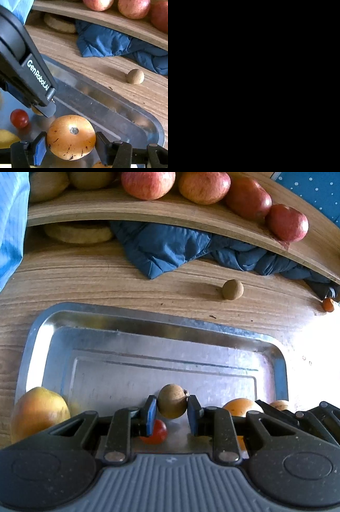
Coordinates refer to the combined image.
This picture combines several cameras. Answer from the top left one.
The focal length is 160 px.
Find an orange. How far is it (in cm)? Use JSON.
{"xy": [71, 138], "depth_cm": 12.8}
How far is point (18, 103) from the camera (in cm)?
22.8
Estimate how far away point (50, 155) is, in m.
0.181
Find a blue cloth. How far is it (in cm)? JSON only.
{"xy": [133, 52], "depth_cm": 29.2}
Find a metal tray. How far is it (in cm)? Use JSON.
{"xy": [143, 121], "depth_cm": 20.3}
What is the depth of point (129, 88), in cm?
25.4
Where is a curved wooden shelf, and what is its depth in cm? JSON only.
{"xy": [133, 22], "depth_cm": 27.2}
